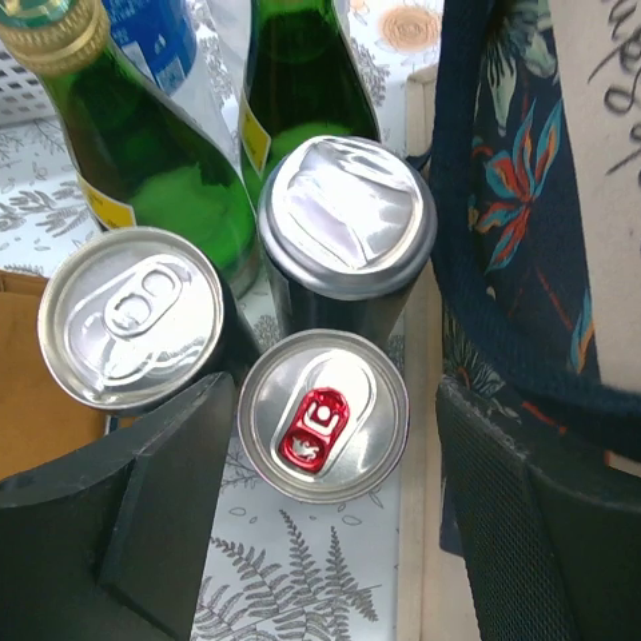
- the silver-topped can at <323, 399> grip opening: 4.6 centimeters
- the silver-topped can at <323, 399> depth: 14.3 centimeters
